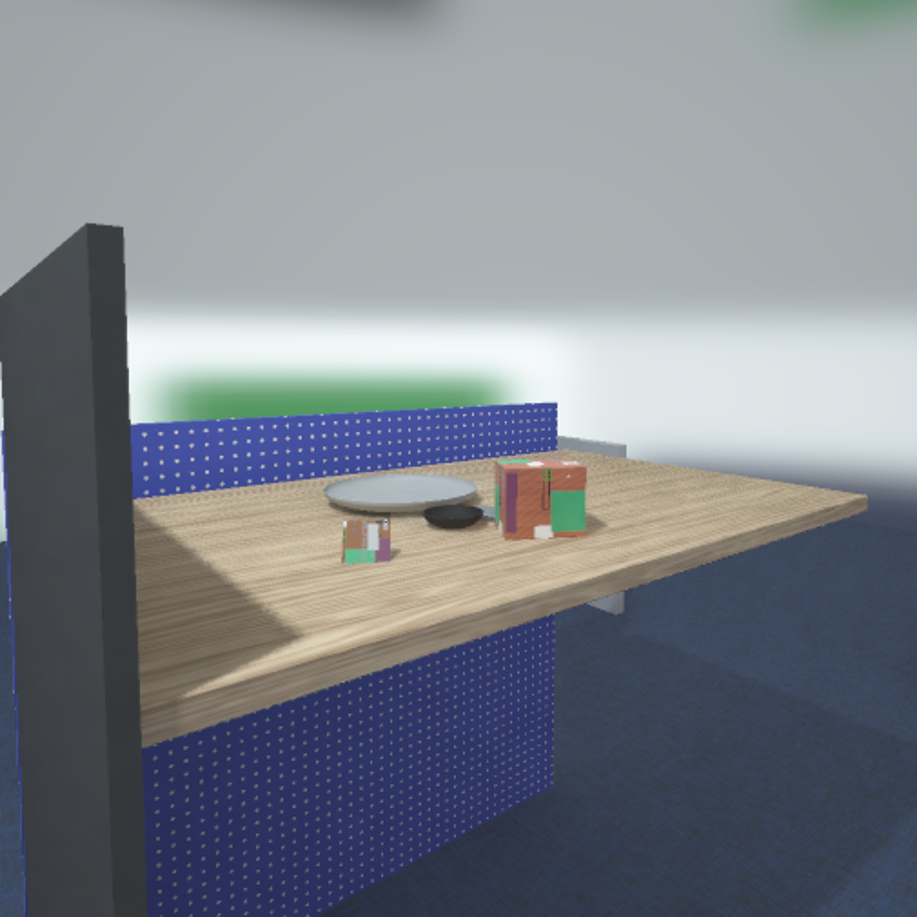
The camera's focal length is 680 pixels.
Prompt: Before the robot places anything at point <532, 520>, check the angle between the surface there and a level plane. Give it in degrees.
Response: about 90°

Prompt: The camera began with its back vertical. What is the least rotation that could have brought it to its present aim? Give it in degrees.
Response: about 9°

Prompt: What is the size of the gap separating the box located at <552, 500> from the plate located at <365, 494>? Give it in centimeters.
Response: about 9.5 cm

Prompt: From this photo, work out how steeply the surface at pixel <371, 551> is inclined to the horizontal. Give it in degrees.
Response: about 56°

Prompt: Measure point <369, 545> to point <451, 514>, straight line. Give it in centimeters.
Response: about 21.0 cm

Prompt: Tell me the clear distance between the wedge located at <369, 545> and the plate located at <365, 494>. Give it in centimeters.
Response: about 17.4 cm

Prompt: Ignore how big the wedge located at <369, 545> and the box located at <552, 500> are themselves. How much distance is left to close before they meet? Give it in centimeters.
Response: about 15.4 cm

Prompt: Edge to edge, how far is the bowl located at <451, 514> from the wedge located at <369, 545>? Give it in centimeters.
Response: about 11.1 cm

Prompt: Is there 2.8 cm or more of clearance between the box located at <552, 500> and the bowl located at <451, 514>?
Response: no

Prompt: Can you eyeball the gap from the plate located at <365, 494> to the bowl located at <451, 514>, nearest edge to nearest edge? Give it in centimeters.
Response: about 1.6 cm

